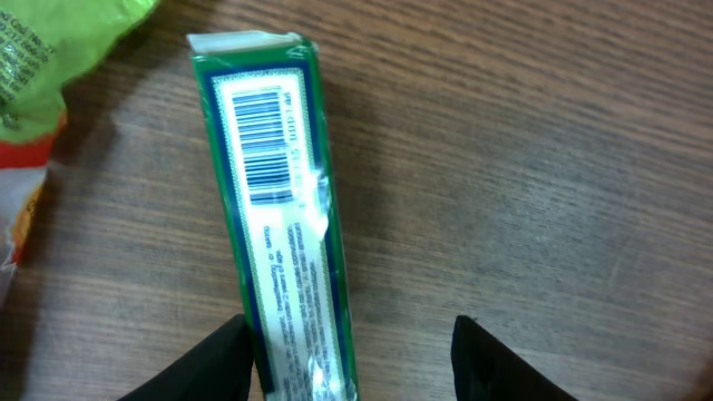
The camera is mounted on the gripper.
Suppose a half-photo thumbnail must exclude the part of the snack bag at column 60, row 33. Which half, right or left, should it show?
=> right
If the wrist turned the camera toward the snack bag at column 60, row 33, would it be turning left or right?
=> left
